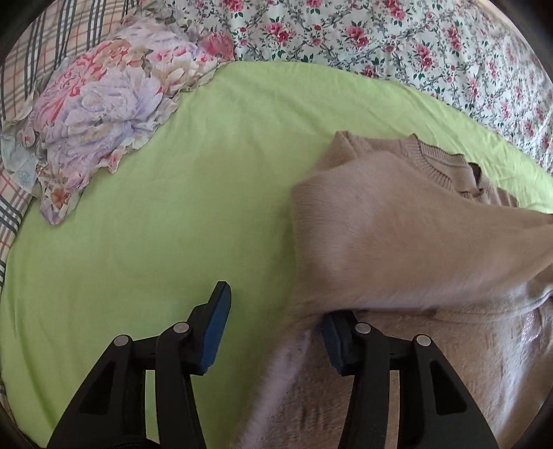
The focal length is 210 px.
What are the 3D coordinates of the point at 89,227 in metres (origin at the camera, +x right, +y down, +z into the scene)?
(-0.199, -0.006, 0.168)

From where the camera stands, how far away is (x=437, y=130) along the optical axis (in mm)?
247

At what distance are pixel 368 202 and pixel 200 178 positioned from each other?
158mm

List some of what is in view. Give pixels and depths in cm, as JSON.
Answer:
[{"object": "lime-green sheet", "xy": [214, 180], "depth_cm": 19.9}]

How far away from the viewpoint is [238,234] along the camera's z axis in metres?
0.166

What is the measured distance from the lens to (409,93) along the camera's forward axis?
27.3 centimetres

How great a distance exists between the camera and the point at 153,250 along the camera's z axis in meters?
0.157

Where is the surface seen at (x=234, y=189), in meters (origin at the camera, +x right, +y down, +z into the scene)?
(-0.036, -0.041, 0.193)

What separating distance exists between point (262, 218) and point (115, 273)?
0.137 metres

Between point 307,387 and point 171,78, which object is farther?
point 171,78

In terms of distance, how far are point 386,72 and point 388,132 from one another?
7.14 inches

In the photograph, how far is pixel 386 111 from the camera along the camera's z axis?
10.21 inches

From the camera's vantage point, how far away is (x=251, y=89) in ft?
0.920

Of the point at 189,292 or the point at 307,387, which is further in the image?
the point at 189,292

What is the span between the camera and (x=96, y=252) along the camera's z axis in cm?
15.3

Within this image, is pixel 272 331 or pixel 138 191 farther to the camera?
pixel 138 191

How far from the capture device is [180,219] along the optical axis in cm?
17.5

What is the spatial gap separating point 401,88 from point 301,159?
11.49 inches
